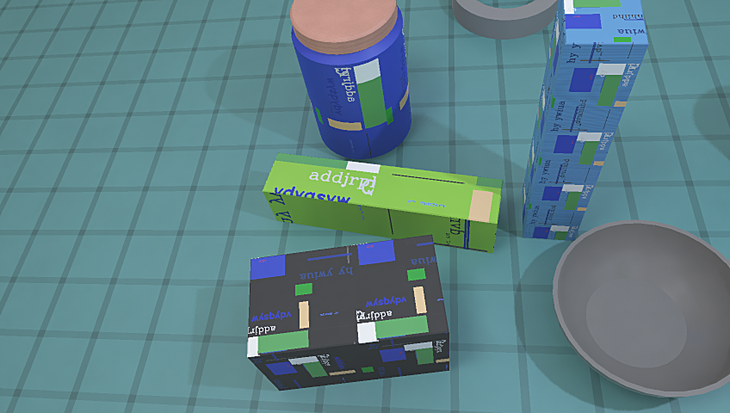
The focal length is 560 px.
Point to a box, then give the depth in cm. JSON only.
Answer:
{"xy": [579, 110], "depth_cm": 31.5}

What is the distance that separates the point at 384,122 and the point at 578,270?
19.1 cm

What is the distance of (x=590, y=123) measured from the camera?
322 millimetres

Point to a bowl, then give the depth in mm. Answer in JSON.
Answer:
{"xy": [646, 307], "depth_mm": 395}

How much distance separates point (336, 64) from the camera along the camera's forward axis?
40.5cm

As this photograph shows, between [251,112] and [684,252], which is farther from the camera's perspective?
[251,112]

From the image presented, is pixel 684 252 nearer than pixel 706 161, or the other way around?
pixel 684 252

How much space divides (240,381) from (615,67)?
12.63 inches

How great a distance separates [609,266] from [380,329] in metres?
0.187

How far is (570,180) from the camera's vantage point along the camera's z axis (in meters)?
0.370

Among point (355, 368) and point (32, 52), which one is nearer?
point (355, 368)

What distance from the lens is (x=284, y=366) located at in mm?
355

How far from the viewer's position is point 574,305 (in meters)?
0.395

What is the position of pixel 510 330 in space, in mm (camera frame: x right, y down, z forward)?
(105, 90, 402)

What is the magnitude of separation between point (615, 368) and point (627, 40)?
0.215 m

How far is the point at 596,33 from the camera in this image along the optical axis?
0.278 m

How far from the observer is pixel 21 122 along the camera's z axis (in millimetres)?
591

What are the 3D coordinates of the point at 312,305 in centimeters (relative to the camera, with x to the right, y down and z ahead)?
(-3.3, 6.2, 34.8)

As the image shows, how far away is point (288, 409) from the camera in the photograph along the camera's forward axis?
1.286 ft
